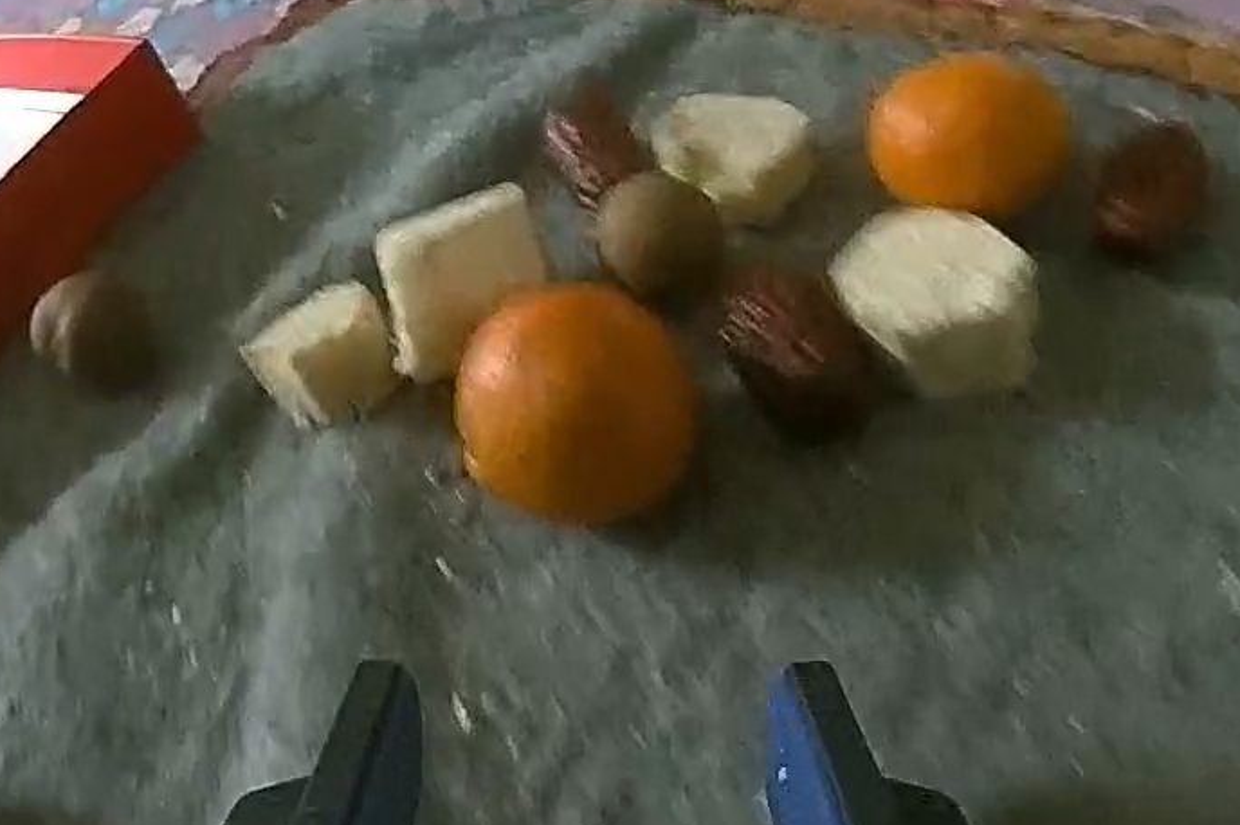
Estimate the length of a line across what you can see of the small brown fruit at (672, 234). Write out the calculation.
Actual span ≈ 2.1 cm
Endpoints: (597, 234), (723, 234)
Span in pixels = 723 - 597 = 126 px
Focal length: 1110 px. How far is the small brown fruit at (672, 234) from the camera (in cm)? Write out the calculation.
Distance = focal length * actual span / span in pixels = 1110 * 2.1 / 126 = 18.5 cm
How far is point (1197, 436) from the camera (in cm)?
14.9
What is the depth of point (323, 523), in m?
0.180
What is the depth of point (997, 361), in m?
0.158
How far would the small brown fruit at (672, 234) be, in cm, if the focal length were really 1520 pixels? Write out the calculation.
Distance = focal length * actual span / span in pixels = 1520 * 2.1 / 126 = 25.3 cm
